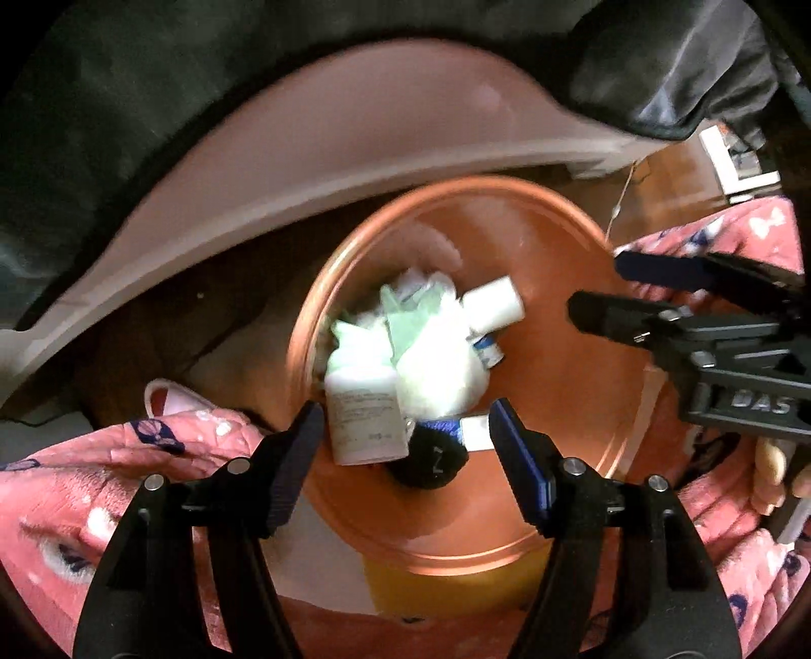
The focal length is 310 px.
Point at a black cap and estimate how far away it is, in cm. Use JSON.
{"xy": [431, 462], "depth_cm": 22.4}
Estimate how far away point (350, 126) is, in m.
0.17
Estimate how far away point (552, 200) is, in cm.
15.3
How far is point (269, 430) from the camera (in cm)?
37.3
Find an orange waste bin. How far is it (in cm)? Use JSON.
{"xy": [549, 397], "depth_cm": 26.7}
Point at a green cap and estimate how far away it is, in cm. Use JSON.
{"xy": [362, 344], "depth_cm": 20.0}
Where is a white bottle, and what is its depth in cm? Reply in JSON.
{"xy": [494, 307], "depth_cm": 26.1}
